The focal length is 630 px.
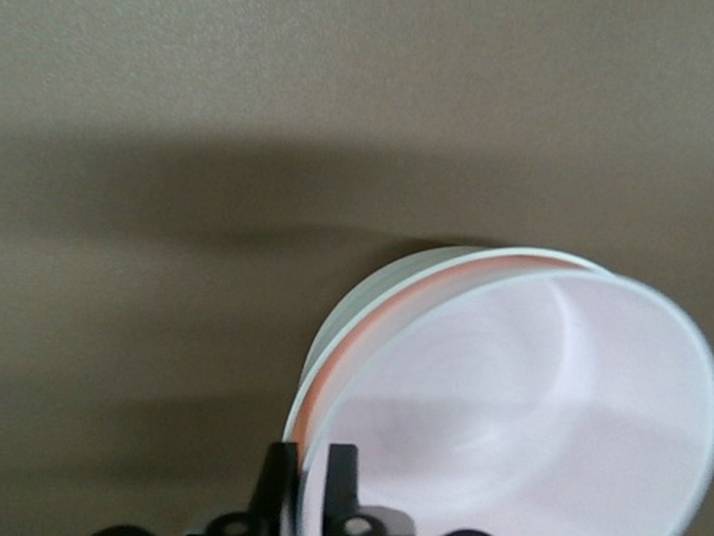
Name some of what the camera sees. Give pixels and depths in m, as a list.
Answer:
- white bowl [386, 290]: 0.173 m
- pink bowl [523, 414]: 0.212 m

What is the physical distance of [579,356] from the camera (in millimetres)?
205

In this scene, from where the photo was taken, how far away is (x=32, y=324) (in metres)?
0.18

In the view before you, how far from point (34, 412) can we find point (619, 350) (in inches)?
7.18

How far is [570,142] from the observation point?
0.20 m

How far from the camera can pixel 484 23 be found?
186mm

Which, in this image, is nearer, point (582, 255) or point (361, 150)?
point (361, 150)

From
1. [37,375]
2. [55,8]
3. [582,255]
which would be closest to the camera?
[55,8]

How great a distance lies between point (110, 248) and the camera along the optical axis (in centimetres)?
18.2

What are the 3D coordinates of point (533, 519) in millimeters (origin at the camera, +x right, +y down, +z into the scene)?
(57, 81, 203)

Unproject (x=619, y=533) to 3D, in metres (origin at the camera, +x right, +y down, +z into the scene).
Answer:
(0.079, 0.080, 0.190)

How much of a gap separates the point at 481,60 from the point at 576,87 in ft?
0.11

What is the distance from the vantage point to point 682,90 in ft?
0.67

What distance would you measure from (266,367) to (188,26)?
0.348 ft

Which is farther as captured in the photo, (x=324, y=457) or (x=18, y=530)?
(x=18, y=530)

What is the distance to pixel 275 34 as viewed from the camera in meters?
0.17

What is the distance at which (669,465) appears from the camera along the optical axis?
187 millimetres

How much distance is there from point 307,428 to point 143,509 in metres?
0.09
